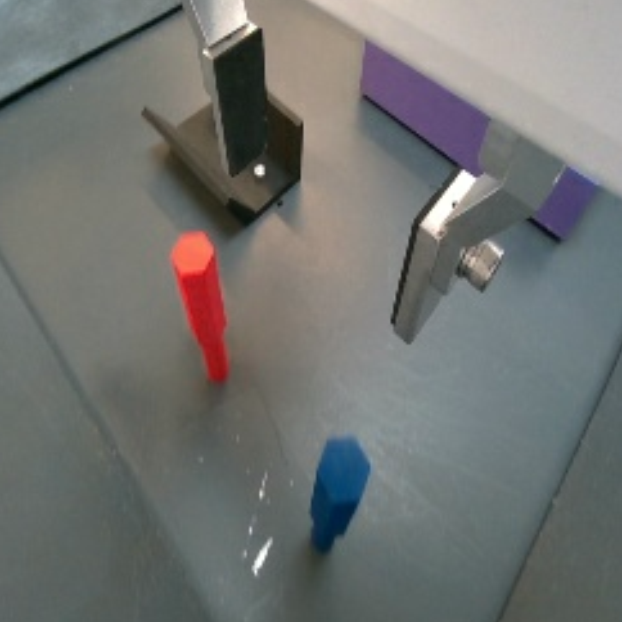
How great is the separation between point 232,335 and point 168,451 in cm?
7.8

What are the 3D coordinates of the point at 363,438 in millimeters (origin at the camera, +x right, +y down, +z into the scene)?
(36, 66, 277)

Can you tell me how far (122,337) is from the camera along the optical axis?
299 millimetres

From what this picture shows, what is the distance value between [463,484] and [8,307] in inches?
13.06

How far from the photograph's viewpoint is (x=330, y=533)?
20.2cm

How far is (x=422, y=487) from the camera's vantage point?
26.6cm

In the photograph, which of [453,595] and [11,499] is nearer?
[11,499]

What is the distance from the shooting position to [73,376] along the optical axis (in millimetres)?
283

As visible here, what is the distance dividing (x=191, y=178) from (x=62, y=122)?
152 millimetres

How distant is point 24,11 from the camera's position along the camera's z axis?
0.406 metres

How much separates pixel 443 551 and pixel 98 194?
1.160 feet

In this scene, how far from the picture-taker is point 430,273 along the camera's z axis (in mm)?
109

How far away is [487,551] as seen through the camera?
251mm

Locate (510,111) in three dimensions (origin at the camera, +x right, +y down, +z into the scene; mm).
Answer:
(33, -24, 66)

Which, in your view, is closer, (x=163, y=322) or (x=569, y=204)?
(x=163, y=322)

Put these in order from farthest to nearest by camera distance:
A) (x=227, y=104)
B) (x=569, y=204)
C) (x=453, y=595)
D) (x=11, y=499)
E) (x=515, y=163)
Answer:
(x=569, y=204)
(x=453, y=595)
(x=11, y=499)
(x=227, y=104)
(x=515, y=163)

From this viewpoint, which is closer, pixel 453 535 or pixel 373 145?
pixel 453 535

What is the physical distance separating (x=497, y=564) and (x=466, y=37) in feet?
0.829

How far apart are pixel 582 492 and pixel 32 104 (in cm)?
54.5

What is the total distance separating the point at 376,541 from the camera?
25.0cm

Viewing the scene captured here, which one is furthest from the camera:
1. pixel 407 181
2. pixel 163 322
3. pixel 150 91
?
pixel 150 91

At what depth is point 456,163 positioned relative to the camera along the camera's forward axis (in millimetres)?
401

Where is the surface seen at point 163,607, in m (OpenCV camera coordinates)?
(-0.077, 0.117, 0.206)
